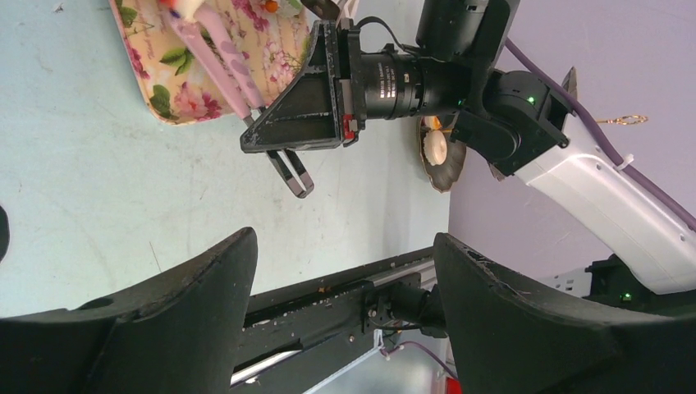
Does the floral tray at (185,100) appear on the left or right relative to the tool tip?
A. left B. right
A. left
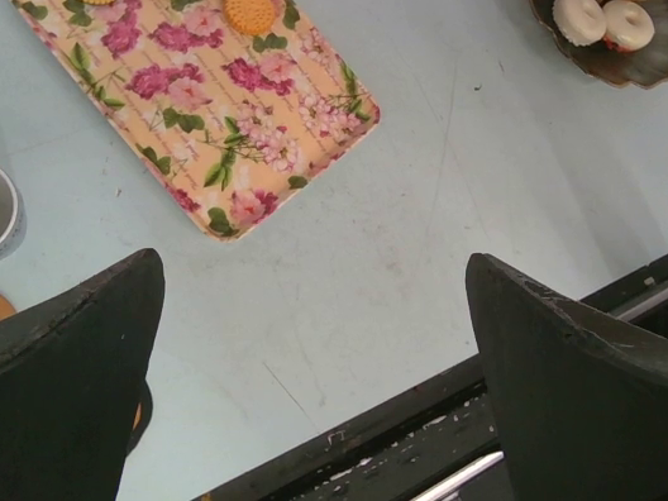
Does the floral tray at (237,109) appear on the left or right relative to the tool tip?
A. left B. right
A. left
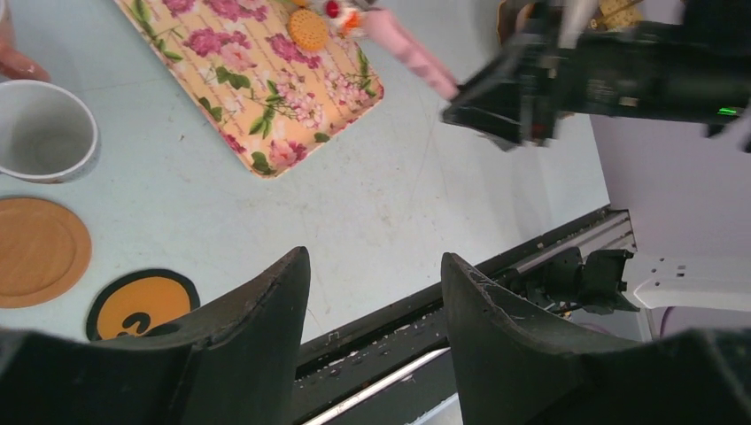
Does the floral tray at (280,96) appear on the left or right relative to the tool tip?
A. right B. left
B. left
